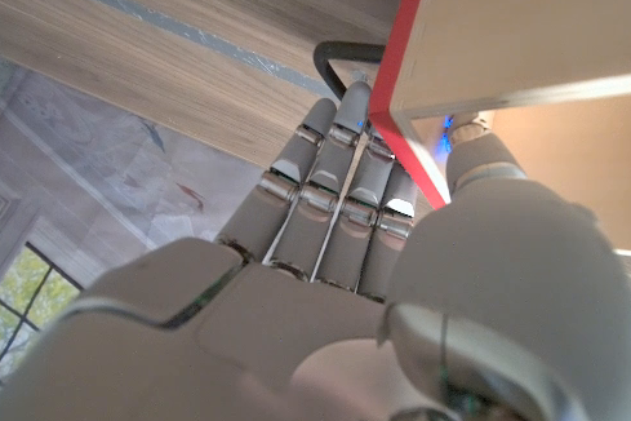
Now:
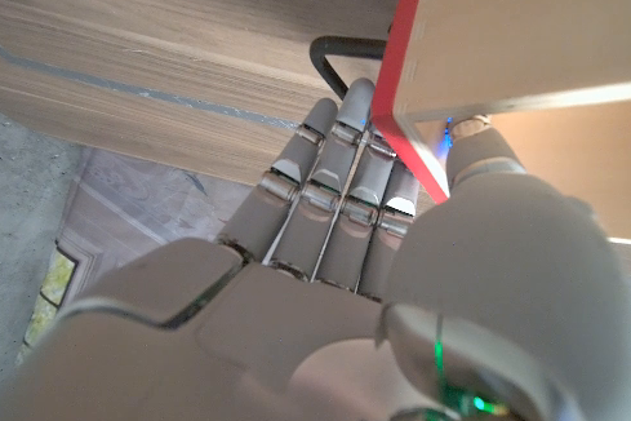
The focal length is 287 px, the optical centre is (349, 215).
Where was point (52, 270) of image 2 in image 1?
out of view
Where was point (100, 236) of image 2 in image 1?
[19, 179]
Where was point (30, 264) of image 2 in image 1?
out of view
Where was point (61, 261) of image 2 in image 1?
out of view
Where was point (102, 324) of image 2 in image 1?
on the gripper
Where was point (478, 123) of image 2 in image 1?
moved
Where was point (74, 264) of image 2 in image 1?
out of view
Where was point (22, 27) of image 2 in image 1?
out of view
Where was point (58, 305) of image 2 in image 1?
out of view
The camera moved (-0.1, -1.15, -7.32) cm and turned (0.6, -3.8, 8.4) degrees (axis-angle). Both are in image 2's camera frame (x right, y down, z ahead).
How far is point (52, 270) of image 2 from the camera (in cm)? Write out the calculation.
In image 1: out of view, so can't triangulate
Estimated depth: about 53.1 cm
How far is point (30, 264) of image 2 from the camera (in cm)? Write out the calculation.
In image 1: out of view, so can't triangulate
Estimated depth: about 59.6 cm
